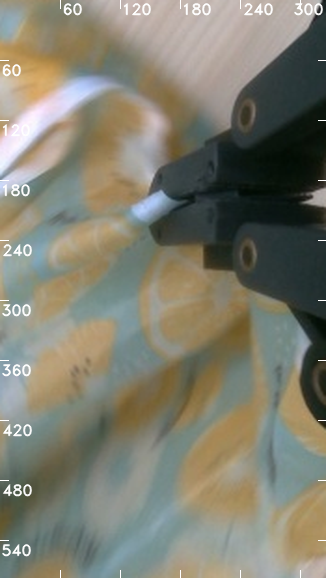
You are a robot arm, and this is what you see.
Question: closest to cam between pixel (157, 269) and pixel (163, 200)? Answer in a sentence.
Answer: I'd say pixel (163, 200).

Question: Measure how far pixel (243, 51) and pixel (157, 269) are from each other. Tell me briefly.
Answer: Somewhere around 10.9 cm.

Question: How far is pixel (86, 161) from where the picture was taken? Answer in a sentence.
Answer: The depth is 17.4 cm.

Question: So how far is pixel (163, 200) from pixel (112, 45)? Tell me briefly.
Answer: About 15.5 cm.

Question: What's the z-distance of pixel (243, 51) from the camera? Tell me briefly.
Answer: About 17.7 cm.

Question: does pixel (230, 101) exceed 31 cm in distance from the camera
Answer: nope

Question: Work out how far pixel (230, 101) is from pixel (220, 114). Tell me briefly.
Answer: Just about 0.7 cm.

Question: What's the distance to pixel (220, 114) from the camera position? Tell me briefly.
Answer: Estimated at 18.4 cm.

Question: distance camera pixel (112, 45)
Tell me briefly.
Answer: Roughly 20.6 cm.

